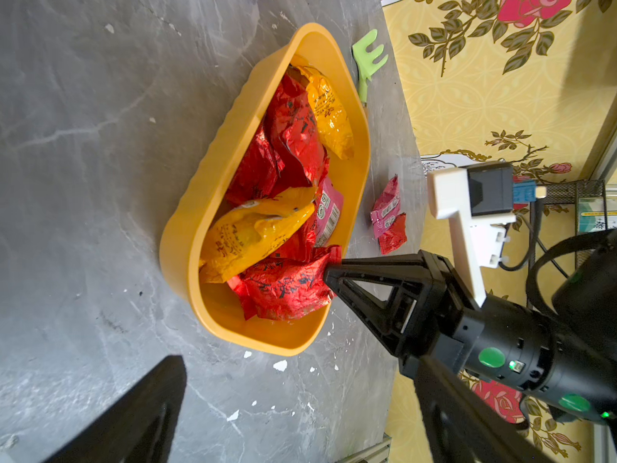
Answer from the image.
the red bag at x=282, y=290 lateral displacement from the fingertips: Left by 0.011 m.
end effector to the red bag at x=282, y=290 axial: 0.106 m.
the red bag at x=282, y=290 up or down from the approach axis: Down.
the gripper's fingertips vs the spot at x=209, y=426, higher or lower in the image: Higher.
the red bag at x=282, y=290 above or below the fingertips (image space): Above.
